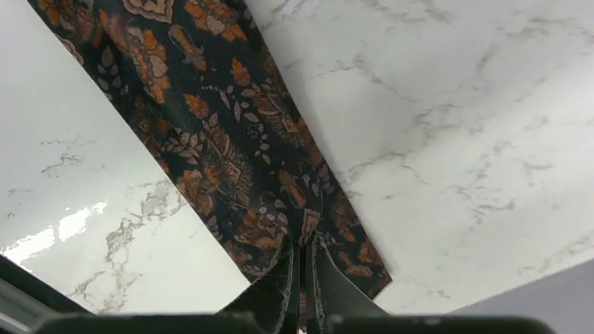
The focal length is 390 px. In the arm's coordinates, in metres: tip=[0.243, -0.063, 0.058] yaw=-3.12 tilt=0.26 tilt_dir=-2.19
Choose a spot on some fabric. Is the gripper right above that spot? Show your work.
Fabric: pixel (160, 30)
Where the gripper would land: (293, 197)
Error right in the picture ≈ -0.042 m
Error up in the picture ≈ 0.071 m
Picture right, in the arm's axes = (cos(yaw), sin(yaw)) = (cos(-3.12), sin(-3.12)) = (-1.000, -0.022)
Picture up, in the arm's axes = (-sin(yaw), cos(yaw)) = (0.022, -1.000)
Move = error right · picture right + error up · picture up = -0.042 · (-1.000, -0.022) + 0.071 · (0.022, -1.000) = (0.044, -0.070) m
Goal = tip + move = (0.243, -0.063) + (0.044, -0.070) = (0.287, -0.133) m
Distance to move = √(0.044² + (-0.070)²) = 0.083 m
Lined up (within 0.02 m)? 0.083 ≥ 0.02, so no
